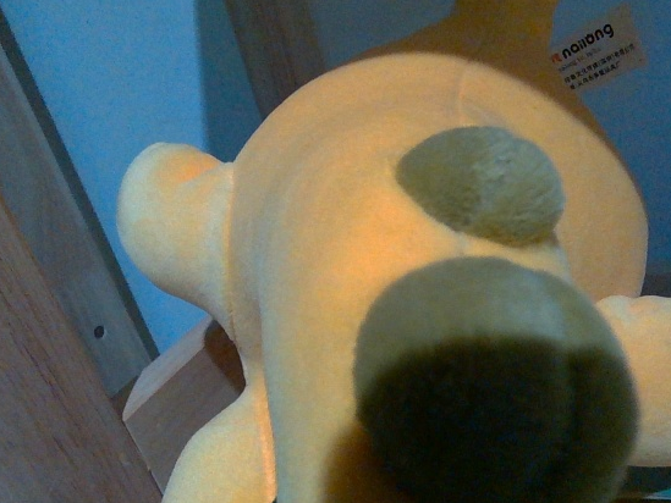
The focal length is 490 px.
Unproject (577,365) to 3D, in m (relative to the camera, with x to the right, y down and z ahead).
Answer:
(0.027, 0.013, 0.053)

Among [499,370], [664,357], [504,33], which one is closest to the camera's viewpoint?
[499,370]

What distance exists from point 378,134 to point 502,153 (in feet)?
0.08

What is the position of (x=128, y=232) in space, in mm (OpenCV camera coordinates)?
(-53, -5, 125)

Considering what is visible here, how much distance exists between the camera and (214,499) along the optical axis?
3.90 inches

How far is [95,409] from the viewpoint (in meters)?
0.15

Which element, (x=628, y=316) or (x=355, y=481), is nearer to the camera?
(x=355, y=481)

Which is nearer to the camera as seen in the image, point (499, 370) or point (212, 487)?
point (499, 370)

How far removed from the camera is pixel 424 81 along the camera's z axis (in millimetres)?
108

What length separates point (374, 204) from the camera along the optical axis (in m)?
0.07

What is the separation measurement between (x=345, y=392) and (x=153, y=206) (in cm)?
8.6

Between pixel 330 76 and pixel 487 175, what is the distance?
0.219 feet

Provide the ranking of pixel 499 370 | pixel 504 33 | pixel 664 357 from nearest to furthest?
pixel 499 370, pixel 664 357, pixel 504 33

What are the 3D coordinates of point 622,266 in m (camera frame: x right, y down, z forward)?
(0.073, 0.004, 0.122)

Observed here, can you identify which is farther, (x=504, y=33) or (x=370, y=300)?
(x=504, y=33)

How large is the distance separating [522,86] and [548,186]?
0.220 feet

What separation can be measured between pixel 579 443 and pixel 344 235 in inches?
1.45

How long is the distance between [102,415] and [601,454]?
0.15 meters

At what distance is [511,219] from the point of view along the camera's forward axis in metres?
0.06

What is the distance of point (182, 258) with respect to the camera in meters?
0.12

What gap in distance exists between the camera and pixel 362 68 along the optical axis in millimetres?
113

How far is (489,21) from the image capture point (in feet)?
0.45

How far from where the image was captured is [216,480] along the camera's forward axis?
10.0 cm
